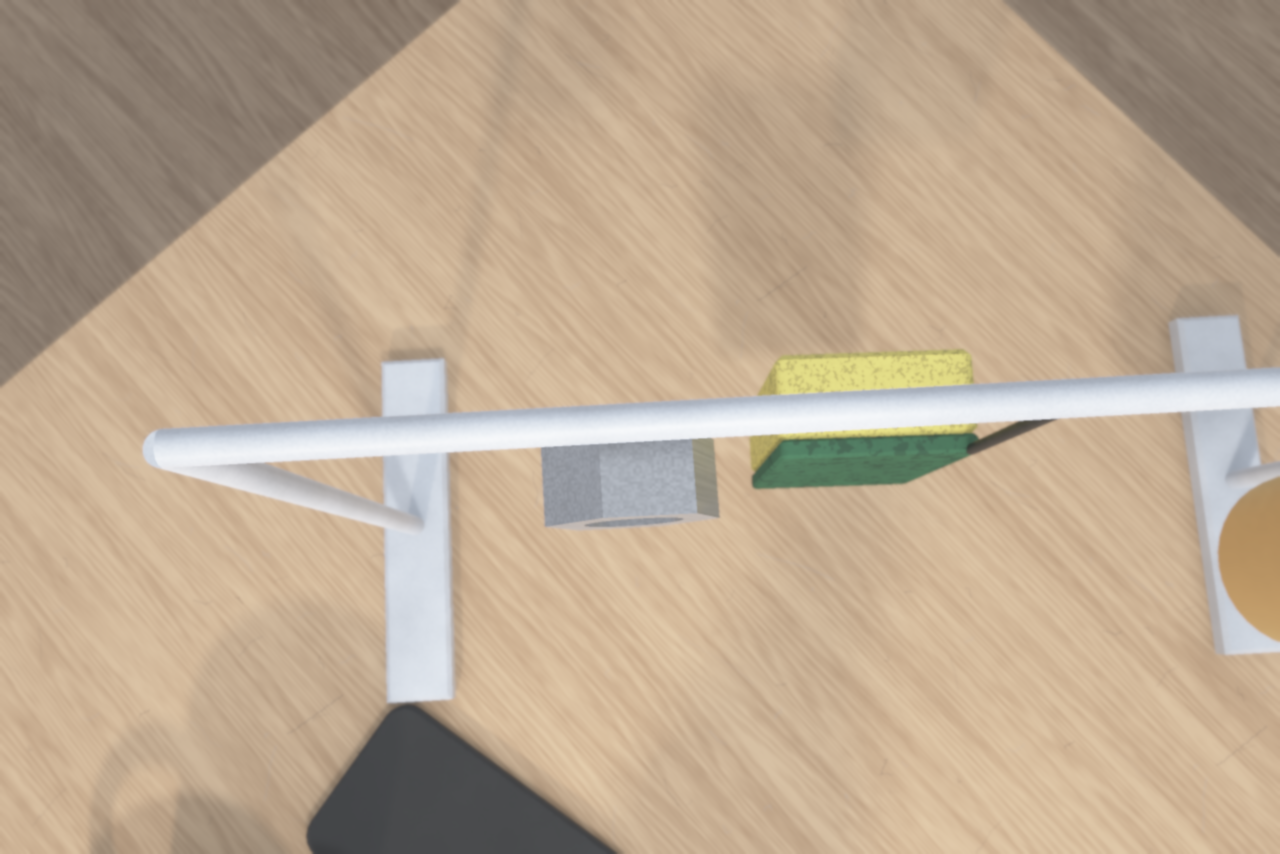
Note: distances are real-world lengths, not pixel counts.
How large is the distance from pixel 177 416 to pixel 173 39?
101.1cm

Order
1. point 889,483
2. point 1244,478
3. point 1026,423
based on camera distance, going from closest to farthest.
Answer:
1. point 1026,423
2. point 889,483
3. point 1244,478

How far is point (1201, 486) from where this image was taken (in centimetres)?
48.7

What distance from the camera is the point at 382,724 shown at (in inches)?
18.57

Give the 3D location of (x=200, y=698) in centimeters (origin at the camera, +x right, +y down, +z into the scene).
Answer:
(-20.5, 12.7, 48.1)

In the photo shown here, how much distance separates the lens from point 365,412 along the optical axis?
0.50 m

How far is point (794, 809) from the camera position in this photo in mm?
473

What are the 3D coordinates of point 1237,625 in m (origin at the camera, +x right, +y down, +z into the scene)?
(0.275, 0.091, 0.474)

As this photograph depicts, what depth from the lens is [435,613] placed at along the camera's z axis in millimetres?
476

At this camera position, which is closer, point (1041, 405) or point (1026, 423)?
point (1041, 405)

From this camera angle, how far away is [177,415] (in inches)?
19.80

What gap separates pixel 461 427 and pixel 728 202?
1.077 ft

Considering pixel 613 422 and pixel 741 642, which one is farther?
pixel 741 642

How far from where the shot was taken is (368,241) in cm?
51.7

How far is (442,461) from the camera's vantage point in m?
0.49

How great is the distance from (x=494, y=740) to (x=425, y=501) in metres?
0.12

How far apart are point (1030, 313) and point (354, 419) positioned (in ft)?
1.27

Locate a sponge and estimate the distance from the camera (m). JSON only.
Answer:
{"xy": [861, 446], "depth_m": 0.311}
